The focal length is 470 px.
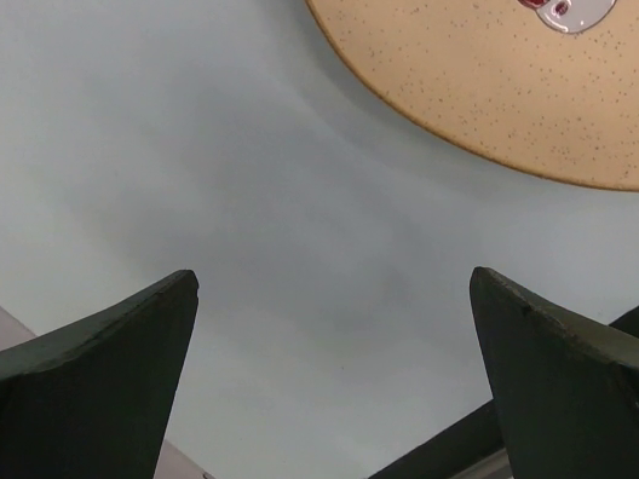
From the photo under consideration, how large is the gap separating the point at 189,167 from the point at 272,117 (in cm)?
4.5

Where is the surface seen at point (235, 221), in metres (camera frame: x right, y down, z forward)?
(-0.036, -0.008, 0.207)

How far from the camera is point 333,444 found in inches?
9.62

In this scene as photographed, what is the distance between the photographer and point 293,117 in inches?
7.15

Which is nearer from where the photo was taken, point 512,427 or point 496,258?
point 512,427

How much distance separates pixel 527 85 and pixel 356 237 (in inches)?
3.37

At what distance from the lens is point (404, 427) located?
228mm

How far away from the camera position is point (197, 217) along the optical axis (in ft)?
0.696

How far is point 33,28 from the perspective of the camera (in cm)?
19.7

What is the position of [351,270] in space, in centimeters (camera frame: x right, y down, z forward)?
(1.4, 1.3, 20.2)

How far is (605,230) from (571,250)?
1.4cm

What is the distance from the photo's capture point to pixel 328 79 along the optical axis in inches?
6.77

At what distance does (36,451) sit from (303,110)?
0.447 feet

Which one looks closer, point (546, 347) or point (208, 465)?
point (546, 347)

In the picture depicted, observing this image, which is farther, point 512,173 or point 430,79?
point 512,173

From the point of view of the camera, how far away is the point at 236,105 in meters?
0.186

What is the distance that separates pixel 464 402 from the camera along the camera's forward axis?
0.700ft

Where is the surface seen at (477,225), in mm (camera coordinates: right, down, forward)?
(61, -5, 179)

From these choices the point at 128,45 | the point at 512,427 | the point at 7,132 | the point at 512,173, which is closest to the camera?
the point at 512,427

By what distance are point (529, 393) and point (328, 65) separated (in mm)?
126

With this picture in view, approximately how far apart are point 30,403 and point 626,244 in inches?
7.21

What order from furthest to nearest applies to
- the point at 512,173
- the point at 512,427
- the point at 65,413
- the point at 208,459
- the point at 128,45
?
the point at 208,459 > the point at 128,45 > the point at 512,173 > the point at 512,427 > the point at 65,413

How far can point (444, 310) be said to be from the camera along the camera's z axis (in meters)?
0.197
